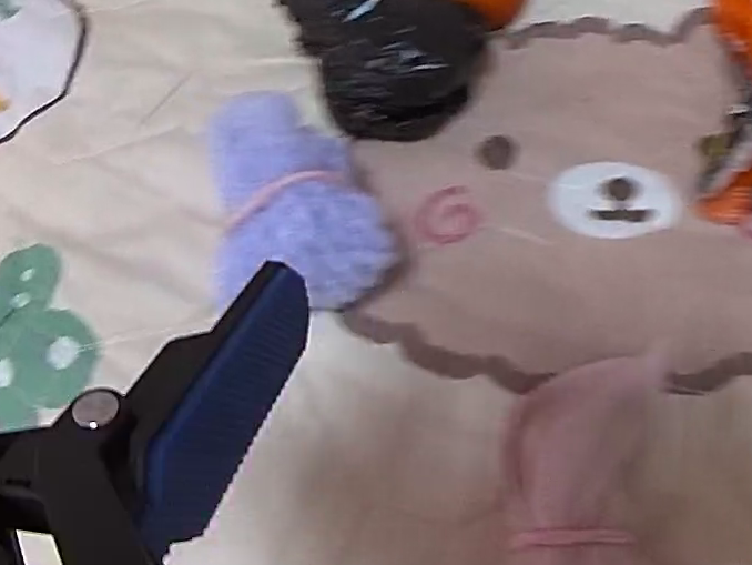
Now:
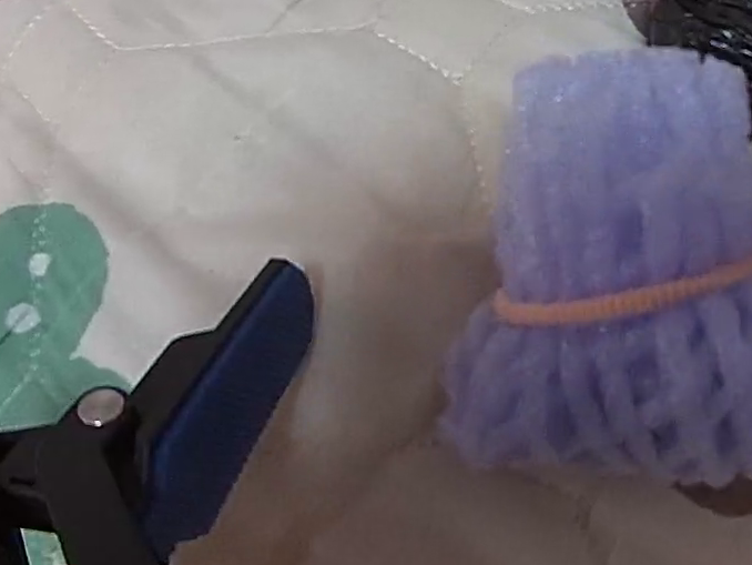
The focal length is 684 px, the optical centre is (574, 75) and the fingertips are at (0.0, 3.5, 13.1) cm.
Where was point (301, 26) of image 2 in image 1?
[146, 133]
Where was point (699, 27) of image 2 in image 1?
[333, 82]
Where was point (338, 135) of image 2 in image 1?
[168, 182]
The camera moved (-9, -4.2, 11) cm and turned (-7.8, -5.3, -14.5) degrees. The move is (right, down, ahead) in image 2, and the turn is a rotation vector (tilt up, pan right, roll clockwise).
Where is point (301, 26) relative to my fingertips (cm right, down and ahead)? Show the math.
In image 1: (146, 133)
Lens distortion: too large to triangulate
Estimated depth ≈ 14.9 cm
Right of the camera ≈ -6.3 cm
Down from the camera ≈ -1.2 cm
Offset = (right, down, depth) - fingertips = (-6.3, -1.2, 14.9) - (0.0, 3.5, 13.1) = (-6.3, -4.7, 1.8) cm
If I closed now, would that point be between the fingertips? no
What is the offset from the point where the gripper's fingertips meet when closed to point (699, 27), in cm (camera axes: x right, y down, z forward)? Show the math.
In image 1: (333, 82)
Lens distortion: small
Without the rotation = (333, 82) rotated by (7.8, 5.3, 14.5) degrees = (416, -62)
Parallax in x = 416 - 699 = -283 px
Pixels from centre = 416 - 574 = -158 px
Depth = (focal length × move right - pixels from centre × move ahead) / parallax = (684 × (-9) - (-158) × 11) / (-283) = (-6156 - (-1738)) / (-283) = -4418 / (-283) = 15.6 cm
Right of the camera = (x - centre x) × depth / focal length = (699 - 574) × 15.6 / 684 = 2.9 cm
Down from the camera = (y - centre y) × depth / focal length = (27 - 75) × 15.6 / 684 = -1.1 cm
Offset = (right, down, depth) - fingertips = (2.9, -1.1, 15.6) - (0.0, 3.5, 13.1) = (2.9, -4.6, 2.5) cm
If I closed now, would that point be between the fingertips? no
